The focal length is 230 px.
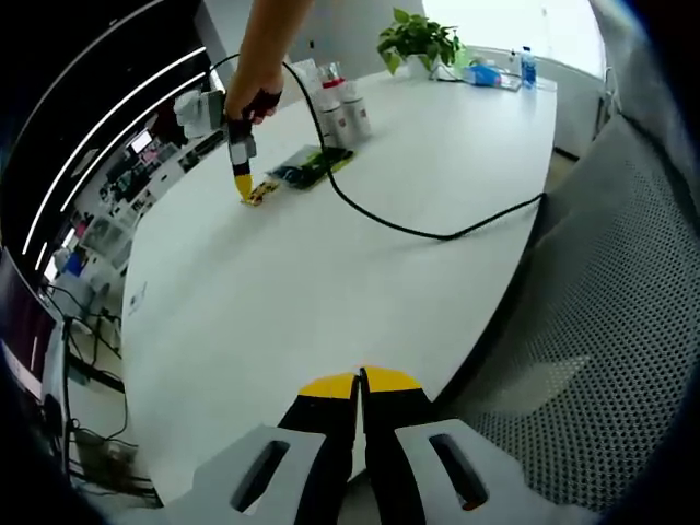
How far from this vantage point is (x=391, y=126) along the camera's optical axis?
0.41 meters

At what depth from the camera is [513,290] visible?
6.28 inches

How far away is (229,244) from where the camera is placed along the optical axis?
0.993 ft

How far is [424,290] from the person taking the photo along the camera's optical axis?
183mm

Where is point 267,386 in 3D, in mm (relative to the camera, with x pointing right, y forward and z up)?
(-73, 164, -103)

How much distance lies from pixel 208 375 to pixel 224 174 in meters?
0.54

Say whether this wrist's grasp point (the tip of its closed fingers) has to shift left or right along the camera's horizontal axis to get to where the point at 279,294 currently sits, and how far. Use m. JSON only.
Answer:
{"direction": "left", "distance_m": 0.072}

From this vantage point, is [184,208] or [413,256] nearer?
[413,256]

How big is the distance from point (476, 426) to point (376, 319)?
0.11 metres

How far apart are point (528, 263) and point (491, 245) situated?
41 mm

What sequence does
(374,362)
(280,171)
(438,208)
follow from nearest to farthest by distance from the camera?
1. (374,362)
2. (438,208)
3. (280,171)

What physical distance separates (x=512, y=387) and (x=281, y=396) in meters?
0.17

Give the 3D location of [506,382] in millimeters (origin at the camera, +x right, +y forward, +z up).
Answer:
(106, 119, -83)

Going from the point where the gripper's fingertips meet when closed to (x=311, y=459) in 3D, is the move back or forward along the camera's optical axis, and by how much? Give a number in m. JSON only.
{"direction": "back", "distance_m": 0.079}

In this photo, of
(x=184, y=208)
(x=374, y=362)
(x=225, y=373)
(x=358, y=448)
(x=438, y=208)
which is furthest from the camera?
(x=184, y=208)

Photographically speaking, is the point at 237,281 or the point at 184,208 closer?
the point at 237,281

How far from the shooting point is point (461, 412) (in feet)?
0.39

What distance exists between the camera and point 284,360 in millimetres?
176

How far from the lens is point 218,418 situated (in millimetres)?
150

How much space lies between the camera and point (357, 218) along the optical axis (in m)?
0.26

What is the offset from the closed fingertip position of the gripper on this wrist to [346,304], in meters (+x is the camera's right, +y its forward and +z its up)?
(-0.005, 0.071, 0.015)

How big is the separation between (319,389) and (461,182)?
0.27 m

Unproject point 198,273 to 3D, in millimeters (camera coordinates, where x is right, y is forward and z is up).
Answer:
(-228, 284, -16)

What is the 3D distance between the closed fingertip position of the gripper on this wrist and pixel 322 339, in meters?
0.06

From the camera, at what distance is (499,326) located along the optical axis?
0.481 ft

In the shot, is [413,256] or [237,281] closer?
[413,256]

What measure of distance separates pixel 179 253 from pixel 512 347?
49.7 centimetres
